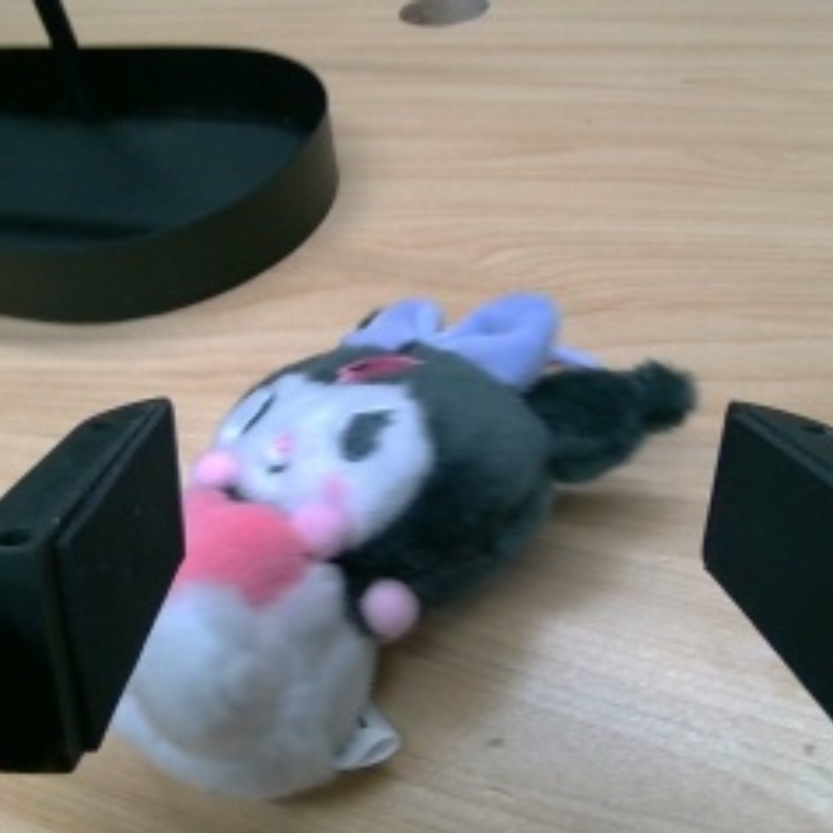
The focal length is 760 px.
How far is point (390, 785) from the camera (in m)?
0.144
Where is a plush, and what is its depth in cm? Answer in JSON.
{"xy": [390, 463], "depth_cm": 13.9}
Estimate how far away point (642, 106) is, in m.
0.315
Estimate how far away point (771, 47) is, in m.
0.340
